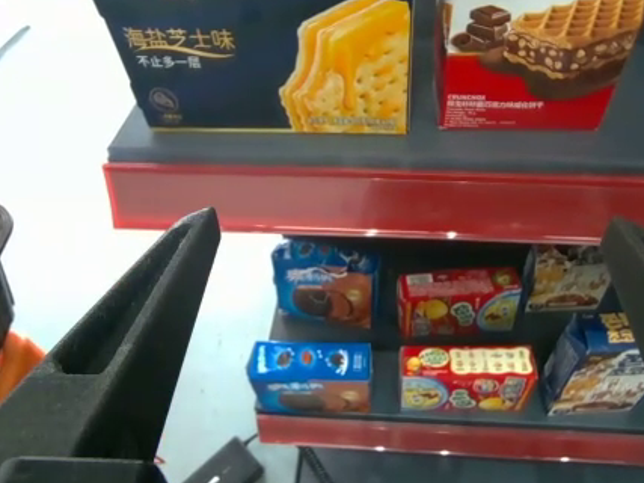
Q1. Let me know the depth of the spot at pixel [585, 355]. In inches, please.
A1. 17.6 inches

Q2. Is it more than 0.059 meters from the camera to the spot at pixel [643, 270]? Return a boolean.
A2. True

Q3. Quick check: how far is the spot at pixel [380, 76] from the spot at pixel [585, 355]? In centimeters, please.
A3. 35.2 centimeters

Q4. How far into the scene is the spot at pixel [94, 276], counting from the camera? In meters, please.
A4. 1.436 meters

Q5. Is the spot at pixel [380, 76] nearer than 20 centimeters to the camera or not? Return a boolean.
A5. False

